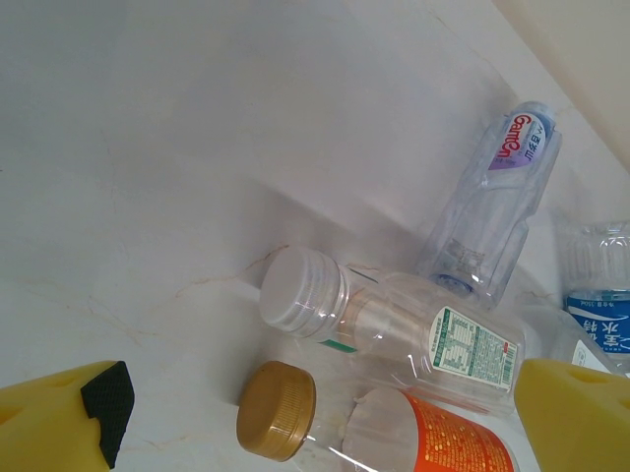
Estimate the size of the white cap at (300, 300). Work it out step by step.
Physical size ≈ 3.8 cm
Edges: (288, 333), (320, 252)
Size in the image = √((320 - 288)² + (333 - 252)²) = 87 px
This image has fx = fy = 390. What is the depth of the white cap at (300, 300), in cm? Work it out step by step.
Depth = focal length · physical size / size in the image = 390 · 3.8 / 87 = 17.0 cm
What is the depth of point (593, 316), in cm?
35.5
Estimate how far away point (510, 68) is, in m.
0.35
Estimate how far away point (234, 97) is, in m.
0.20
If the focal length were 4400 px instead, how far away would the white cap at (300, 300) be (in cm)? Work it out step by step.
Depth = focal length · physical size / size in the image = 4400 · 3.8 / 87 = 192.2 cm
